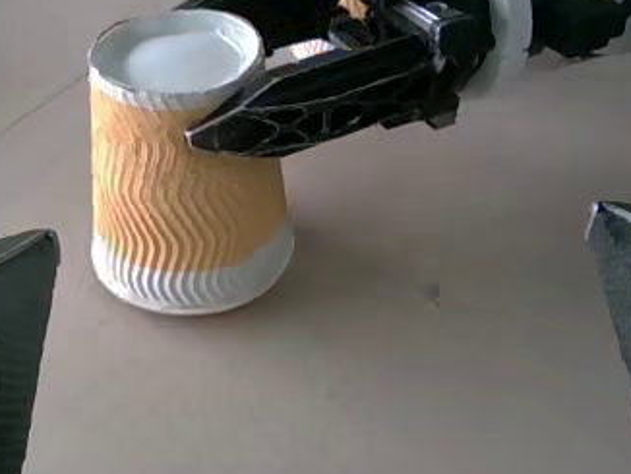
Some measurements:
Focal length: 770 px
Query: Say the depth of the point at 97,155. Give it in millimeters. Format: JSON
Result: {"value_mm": 235}
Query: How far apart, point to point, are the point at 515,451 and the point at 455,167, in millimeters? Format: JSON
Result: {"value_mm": 134}
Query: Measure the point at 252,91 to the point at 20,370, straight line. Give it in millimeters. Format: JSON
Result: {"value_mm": 142}
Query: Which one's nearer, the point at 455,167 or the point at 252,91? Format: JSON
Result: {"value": "point at 252,91"}
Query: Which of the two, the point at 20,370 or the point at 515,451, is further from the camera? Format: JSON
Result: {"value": "point at 515,451"}
